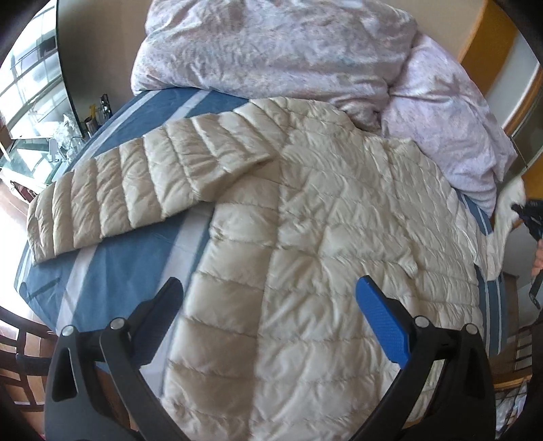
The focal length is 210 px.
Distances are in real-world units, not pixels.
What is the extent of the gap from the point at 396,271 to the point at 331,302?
4.21 inches

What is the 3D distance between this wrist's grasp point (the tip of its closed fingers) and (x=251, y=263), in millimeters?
81

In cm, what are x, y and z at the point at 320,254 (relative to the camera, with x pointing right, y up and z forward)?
(5.6, -3.9, 22.9)

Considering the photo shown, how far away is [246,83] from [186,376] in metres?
0.500

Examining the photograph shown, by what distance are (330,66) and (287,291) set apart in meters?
0.448

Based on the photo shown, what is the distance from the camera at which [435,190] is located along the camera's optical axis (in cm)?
38.1

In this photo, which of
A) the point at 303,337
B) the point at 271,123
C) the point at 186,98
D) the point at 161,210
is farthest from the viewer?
the point at 186,98

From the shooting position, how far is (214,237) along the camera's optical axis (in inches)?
9.06

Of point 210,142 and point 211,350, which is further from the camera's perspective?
point 210,142

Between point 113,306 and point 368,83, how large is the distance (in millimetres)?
615

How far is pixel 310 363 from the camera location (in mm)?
168

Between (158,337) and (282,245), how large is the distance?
0.554 feet

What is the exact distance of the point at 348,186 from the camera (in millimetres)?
294

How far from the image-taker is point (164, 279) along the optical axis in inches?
7.96

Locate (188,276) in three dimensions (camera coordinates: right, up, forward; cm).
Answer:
(-9.1, -6.1, 21.1)

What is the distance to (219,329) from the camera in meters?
0.169

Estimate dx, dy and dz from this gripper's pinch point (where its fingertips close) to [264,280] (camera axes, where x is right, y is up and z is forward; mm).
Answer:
(-6, -25, 72)

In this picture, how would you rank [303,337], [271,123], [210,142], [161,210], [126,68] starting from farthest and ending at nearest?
[126,68] → [271,123] → [210,142] → [161,210] → [303,337]

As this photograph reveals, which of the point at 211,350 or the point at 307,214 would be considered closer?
the point at 211,350

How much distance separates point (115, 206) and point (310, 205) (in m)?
0.255

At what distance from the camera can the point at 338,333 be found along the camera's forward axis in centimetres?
18.5

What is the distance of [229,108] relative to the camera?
39.1cm

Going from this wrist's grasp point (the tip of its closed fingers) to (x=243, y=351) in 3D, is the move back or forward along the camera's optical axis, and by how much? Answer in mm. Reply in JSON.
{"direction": "forward", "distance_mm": 37}

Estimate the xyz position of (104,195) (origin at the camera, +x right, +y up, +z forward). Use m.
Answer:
(-0.229, 0.034, 0.217)

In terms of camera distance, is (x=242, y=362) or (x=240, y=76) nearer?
(x=242, y=362)

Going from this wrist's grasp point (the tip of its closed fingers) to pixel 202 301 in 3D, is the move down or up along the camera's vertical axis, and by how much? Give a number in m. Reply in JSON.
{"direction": "down", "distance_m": 0.041}

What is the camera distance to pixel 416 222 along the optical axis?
0.981ft
